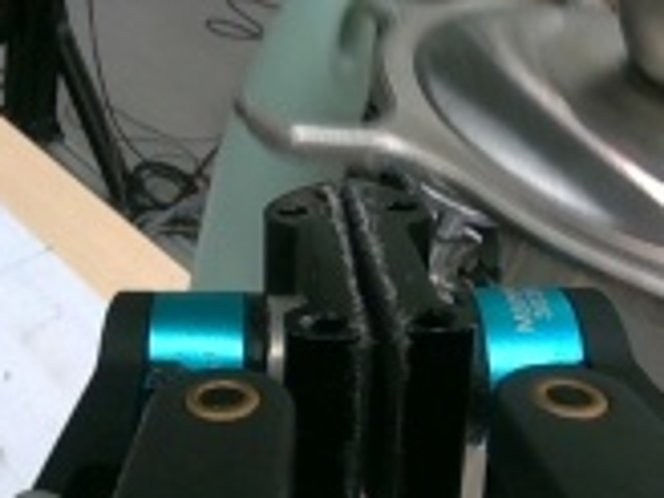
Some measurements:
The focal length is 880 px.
Determine whether point [581, 479] or point [151, 87] is closer to the camera.
point [581, 479]

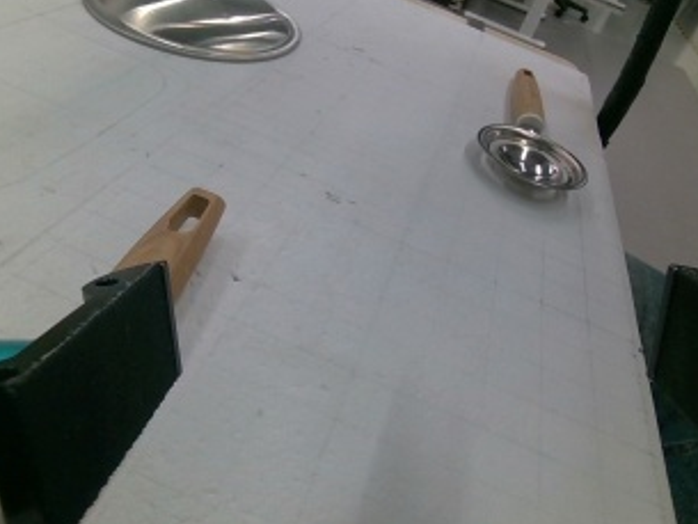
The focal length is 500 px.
Determine whether point [131, 110] or the strainer at [529, 156] is closer to the camera.
point [131, 110]

